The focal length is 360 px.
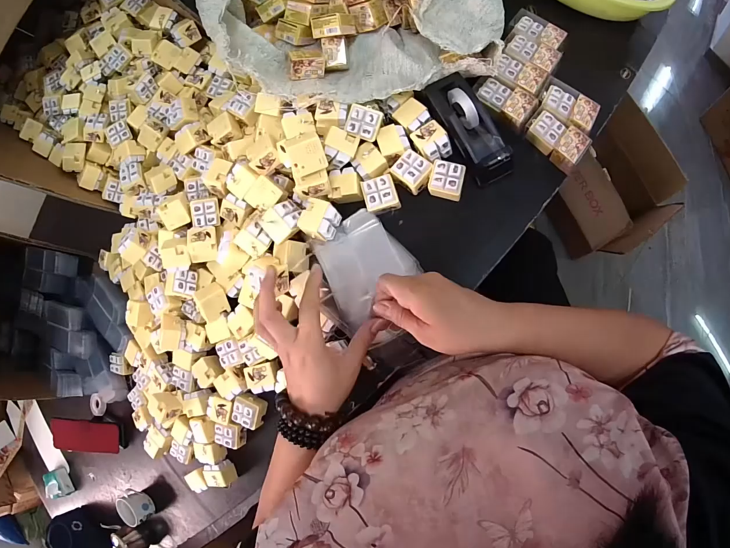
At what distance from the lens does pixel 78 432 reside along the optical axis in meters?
0.544

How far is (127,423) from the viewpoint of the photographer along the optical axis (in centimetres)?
62.0

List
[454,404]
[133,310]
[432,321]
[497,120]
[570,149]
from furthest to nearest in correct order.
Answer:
[133,310] → [497,120] → [570,149] → [432,321] → [454,404]

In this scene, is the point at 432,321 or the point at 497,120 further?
the point at 497,120

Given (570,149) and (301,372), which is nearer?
(301,372)

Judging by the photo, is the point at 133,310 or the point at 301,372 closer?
the point at 301,372

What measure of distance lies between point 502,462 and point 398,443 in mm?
84

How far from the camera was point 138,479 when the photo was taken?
23.75 inches

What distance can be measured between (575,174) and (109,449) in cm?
129.5

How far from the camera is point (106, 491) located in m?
0.635

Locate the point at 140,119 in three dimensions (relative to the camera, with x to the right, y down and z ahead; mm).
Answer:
(-393, -278, 494)

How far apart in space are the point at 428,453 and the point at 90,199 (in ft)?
2.104

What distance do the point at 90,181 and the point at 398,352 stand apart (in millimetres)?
608

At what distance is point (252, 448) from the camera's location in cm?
53.6

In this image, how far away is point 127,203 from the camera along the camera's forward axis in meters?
0.527

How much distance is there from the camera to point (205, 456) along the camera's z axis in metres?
0.503

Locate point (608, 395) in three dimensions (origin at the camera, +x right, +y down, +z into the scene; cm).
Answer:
(18.4, 8.9, 20.8)

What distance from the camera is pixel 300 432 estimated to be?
0.334m

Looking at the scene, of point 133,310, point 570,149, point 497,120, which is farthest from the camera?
point 133,310

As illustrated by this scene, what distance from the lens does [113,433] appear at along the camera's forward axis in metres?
0.577

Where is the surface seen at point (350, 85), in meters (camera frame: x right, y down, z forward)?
(-0.017, -0.271, 0.459)

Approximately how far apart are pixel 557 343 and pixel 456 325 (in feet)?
0.328

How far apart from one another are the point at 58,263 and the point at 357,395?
68.2 cm
